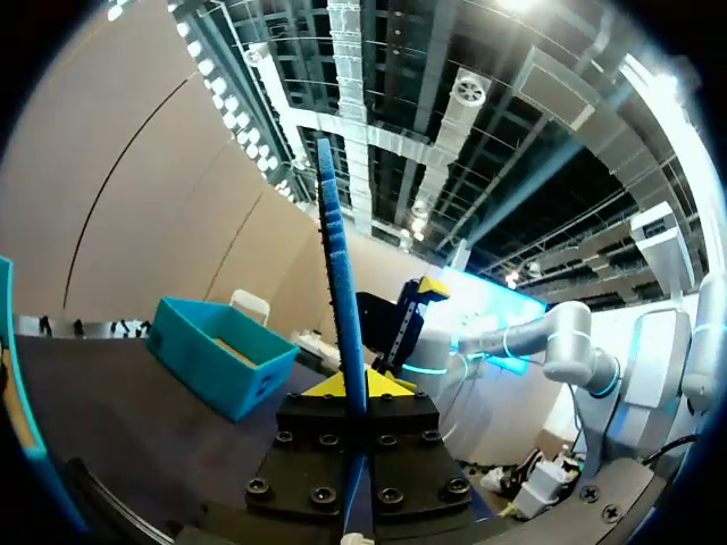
The depth of the spot at (420, 84) is 365 centimeters.
The distance of the spot at (362, 131) from the spot at (252, 329) is about 543 centimeters.
By my estimate, the spot at (210, 340) is 40 centimeters from the camera.
Seen from the camera, the spot at (523, 362) lies at a depth of 160 centimeters.
The spot at (187, 278) and the spot at (420, 84) sit about 524 centimeters from each other.
Of the spot at (187, 278) and the spot at (392, 164), the shallower in depth is the spot at (187, 278).
From the spot at (210, 340) to the spot at (392, 164) it is 658 centimeters.
The depth of the spot at (362, 131) is 482 centimeters.
